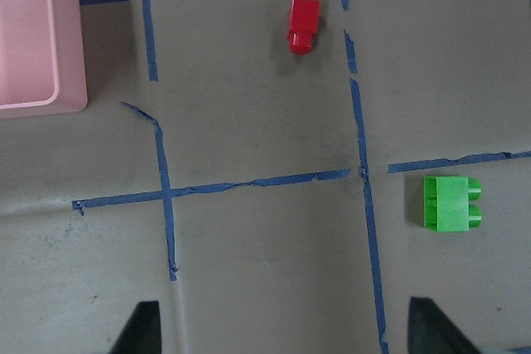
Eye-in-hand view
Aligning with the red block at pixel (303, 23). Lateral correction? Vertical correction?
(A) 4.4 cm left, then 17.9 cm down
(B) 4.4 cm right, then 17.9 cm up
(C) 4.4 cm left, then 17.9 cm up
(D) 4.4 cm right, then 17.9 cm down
B
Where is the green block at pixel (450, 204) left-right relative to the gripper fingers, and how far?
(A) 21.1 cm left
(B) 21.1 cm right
B
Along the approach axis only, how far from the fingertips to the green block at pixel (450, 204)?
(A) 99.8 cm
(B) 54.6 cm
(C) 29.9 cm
C
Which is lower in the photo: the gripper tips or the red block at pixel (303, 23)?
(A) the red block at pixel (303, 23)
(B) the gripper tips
B
